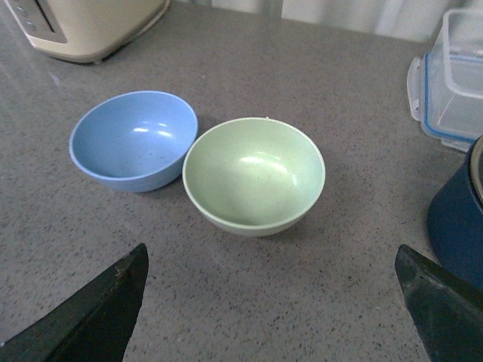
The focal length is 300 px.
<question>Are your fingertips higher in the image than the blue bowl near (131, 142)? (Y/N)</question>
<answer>N.</answer>
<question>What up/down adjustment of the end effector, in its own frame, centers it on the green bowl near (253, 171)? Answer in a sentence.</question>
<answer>The up/down offset of the green bowl near (253, 171) from the tool axis, in the gripper's own frame, is 8.9 cm down.</answer>
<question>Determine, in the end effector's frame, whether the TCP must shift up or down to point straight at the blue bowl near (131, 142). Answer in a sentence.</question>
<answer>To aim directly at the blue bowl near (131, 142), the end effector must shift, in its own frame, down.</answer>
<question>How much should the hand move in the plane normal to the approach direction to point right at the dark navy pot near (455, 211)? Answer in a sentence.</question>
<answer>It's 17.5 cm to the right and 7.8 cm down.</answer>
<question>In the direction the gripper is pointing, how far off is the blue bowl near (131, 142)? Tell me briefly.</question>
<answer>27.1 cm more.</answer>
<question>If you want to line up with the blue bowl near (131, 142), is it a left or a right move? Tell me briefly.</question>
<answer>Should be left.</answer>
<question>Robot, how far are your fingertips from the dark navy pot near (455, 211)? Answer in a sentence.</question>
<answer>That's about 23.4 cm.</answer>
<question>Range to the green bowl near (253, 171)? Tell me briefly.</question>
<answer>Roughly 34.4 cm.</answer>
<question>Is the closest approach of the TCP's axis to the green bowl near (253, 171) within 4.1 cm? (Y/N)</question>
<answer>N</answer>
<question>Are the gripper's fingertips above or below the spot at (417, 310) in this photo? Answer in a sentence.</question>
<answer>In the photo, the gripper's fingertips are above the spot at (417, 310).</answer>
